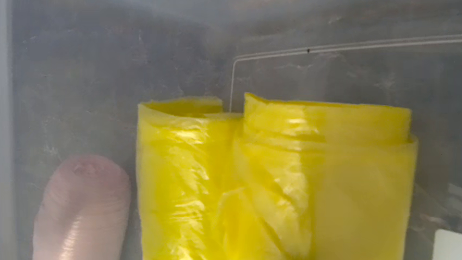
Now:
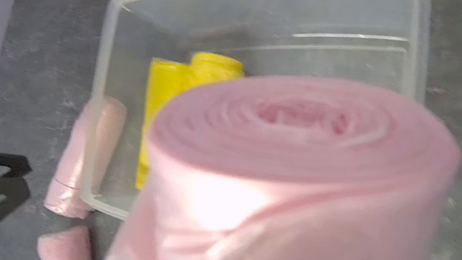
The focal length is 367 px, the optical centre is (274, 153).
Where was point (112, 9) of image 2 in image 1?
out of view
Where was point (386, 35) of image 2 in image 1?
out of view
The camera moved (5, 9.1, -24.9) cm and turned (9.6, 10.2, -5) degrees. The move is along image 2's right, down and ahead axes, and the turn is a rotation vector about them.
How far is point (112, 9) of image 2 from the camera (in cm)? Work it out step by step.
Same point in image 1: out of view, so can't triangulate
Estimated depth ~ 35.4 cm
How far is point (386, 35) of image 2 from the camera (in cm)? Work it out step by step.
Same point in image 1: out of view, so can't triangulate
Estimated depth ~ 32.5 cm
